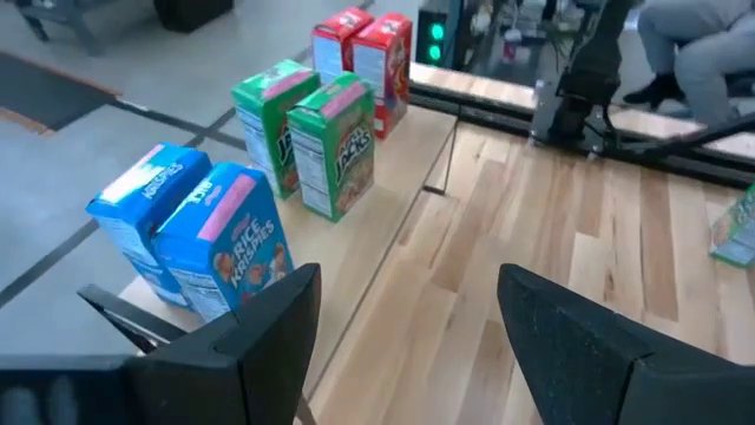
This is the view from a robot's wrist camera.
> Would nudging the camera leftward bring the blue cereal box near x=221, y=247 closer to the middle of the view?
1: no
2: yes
2
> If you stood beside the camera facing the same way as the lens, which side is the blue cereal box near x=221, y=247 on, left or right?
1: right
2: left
2
